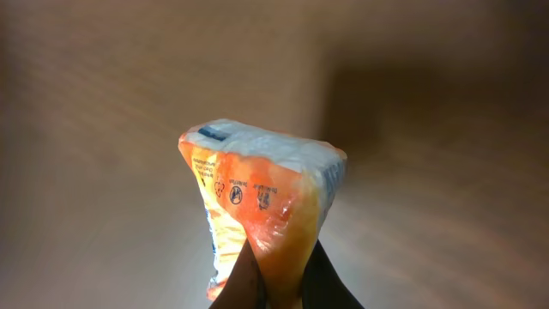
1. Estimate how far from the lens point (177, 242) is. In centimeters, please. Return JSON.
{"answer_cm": 21.0}
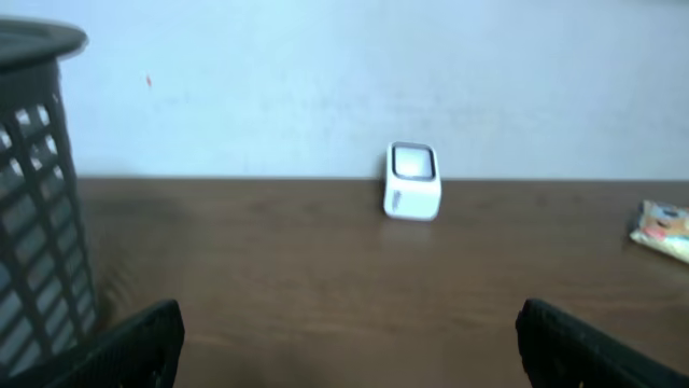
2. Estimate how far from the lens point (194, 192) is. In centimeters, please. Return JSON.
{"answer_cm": 59.3}
